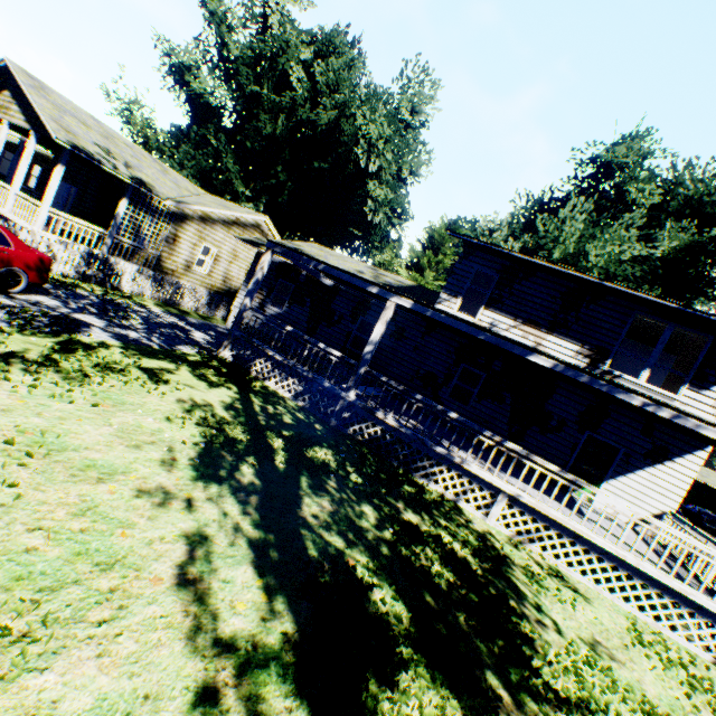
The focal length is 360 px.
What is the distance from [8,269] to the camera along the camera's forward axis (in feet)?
29.0

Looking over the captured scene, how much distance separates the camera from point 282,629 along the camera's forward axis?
3.64m

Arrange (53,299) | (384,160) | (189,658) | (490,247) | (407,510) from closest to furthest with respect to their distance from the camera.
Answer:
(189,658) < (407,510) < (53,299) < (490,247) < (384,160)

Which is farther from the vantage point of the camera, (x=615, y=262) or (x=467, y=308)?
(x=615, y=262)

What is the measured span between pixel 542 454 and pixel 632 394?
5.71 m

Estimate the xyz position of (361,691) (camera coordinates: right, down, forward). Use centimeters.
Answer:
(4, 313, 336)

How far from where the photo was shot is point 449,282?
15078 mm

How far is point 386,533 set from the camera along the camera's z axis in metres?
6.38

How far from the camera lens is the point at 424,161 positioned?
148 ft

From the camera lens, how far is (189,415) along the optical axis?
7250mm

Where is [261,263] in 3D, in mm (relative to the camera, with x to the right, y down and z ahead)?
(-3398, -3319, 12570)

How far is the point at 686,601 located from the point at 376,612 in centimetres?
777

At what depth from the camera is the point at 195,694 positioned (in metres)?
2.77

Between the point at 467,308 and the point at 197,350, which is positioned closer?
the point at 197,350

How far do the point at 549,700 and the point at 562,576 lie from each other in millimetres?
4356

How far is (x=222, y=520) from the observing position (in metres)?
4.75

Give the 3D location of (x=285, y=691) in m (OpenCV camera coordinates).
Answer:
(-0.62, 2.88, 3.08)

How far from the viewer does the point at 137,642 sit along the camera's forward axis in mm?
2922

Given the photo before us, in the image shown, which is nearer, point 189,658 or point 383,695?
point 189,658

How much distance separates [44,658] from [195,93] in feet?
188

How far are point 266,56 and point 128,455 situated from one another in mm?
51595

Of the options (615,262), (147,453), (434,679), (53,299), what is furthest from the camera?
(615,262)

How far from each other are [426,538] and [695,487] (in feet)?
259
